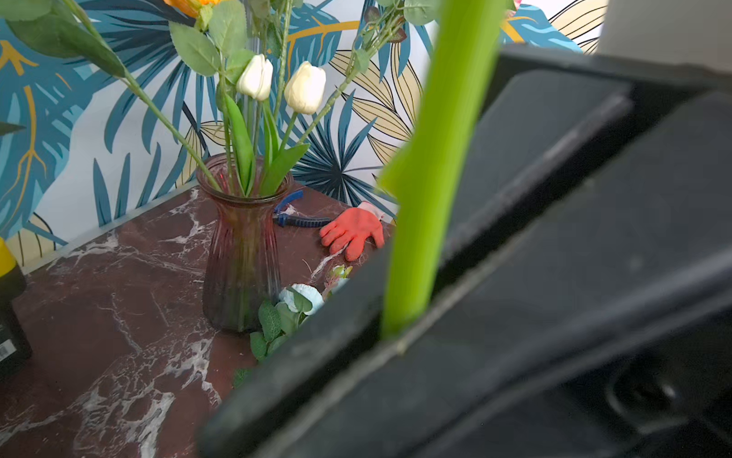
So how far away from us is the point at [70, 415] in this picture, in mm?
about 320 millimeters
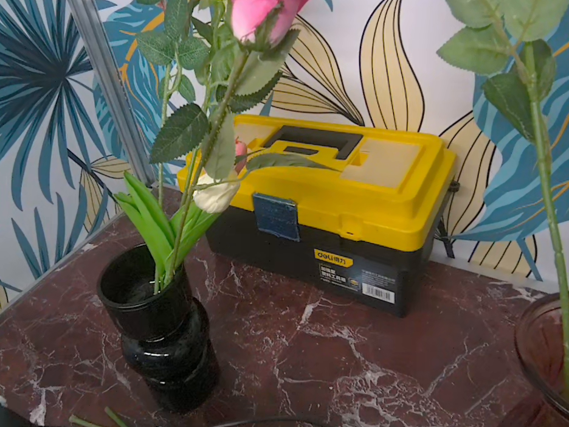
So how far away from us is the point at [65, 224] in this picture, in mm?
about 818 millimeters
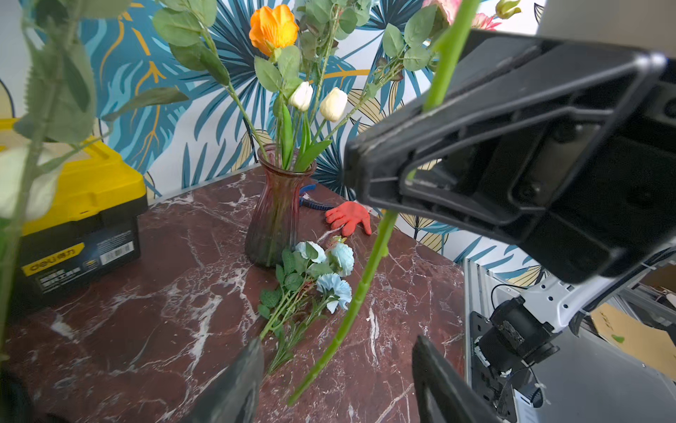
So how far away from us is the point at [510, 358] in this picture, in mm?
about 425 millimeters
